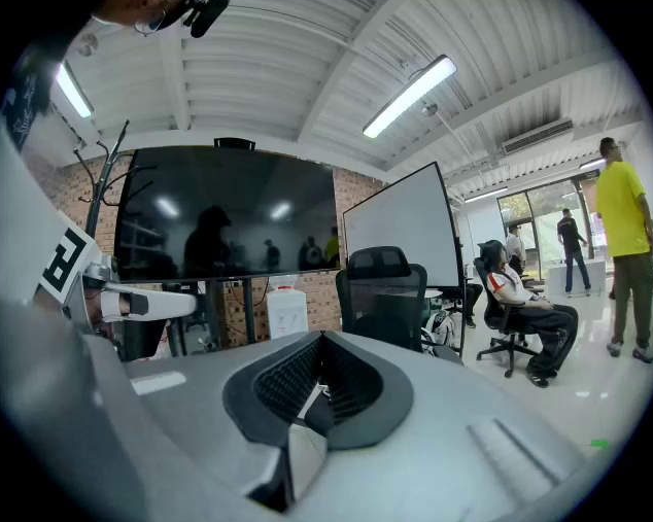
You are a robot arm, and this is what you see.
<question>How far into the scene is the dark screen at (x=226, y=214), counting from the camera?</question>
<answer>60.8 centimetres</answer>
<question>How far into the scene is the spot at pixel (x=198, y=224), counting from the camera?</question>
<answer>54.9 centimetres</answer>
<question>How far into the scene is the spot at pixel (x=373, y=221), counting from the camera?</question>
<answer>135.6 centimetres</answer>
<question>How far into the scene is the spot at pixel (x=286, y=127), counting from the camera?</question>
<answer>152.4 centimetres</answer>
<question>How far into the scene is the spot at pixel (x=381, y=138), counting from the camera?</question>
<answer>176.7 centimetres</answer>
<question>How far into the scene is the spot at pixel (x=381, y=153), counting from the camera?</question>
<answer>210.3 centimetres</answer>
